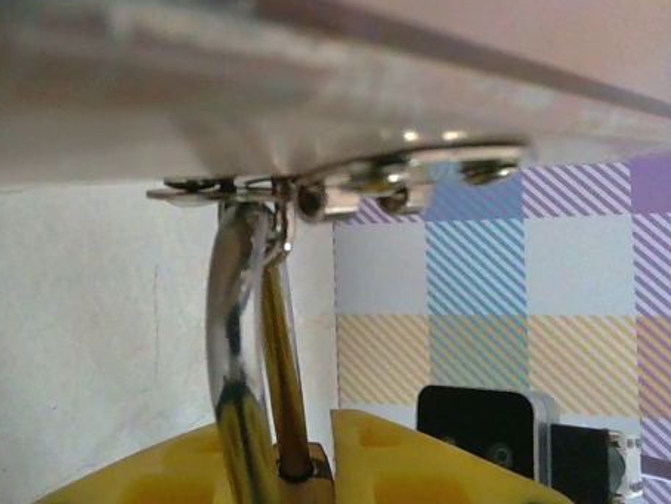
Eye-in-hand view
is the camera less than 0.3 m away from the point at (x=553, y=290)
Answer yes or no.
No
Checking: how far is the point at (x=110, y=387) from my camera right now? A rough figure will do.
0.20 m
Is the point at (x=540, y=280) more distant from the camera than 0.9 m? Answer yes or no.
No
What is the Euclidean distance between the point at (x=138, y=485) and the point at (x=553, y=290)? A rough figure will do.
0.52 m
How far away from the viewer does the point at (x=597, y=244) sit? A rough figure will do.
0.53 m
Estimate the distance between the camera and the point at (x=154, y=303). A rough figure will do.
0.23 m
